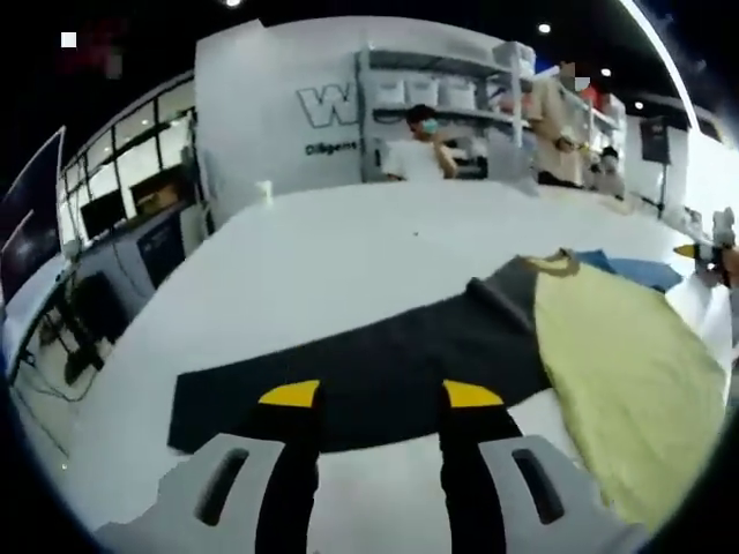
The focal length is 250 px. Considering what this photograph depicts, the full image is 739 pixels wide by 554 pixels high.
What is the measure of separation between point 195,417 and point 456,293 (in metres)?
0.295

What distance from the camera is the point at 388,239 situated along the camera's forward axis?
417 mm

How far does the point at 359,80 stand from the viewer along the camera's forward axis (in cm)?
190.2

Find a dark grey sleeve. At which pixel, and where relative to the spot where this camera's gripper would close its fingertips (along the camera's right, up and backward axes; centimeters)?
(370, 369), offset (-0.2, -2.4, -6.7)

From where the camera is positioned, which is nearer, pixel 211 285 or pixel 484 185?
pixel 211 285

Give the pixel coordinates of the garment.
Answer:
(624, 358)

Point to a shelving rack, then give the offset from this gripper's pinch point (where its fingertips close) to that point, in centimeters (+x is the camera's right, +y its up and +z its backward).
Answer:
[445,98], offset (64.8, 170.7, -164.6)

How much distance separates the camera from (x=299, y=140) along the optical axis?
2.167 metres

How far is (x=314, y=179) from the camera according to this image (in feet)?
7.933

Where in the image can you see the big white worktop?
(346, 266)

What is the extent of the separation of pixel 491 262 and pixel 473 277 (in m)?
0.076

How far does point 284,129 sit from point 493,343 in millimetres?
2624

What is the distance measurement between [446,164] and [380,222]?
135.0cm

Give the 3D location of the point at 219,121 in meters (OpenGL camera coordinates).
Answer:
(-1.526, 1.533, -1.694)

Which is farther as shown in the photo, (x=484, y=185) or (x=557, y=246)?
(x=484, y=185)

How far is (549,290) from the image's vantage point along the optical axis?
0.255 m

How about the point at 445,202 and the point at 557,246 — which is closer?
the point at 557,246

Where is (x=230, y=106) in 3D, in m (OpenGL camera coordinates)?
(-1.425, 1.682, -1.665)

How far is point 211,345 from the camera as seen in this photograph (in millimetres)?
214

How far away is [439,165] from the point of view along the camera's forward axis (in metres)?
1.570

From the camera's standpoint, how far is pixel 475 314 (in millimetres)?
239
